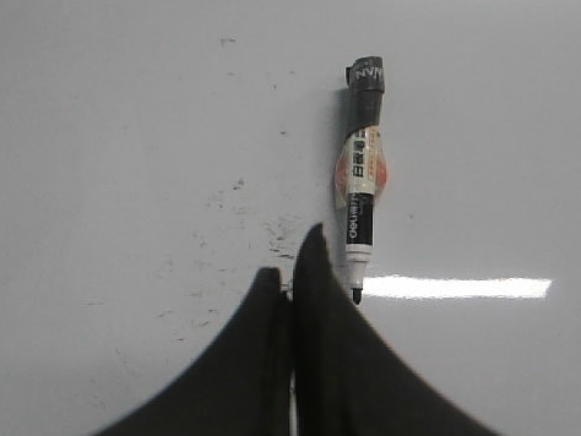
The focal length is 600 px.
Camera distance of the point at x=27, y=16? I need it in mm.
Estimated at 372 mm.
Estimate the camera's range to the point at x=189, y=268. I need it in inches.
Roughly 13.5 in from the viewpoint.
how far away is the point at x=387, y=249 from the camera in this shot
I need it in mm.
Roughly 342 mm.
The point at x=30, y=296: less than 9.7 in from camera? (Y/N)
N
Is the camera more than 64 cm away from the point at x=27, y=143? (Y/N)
N
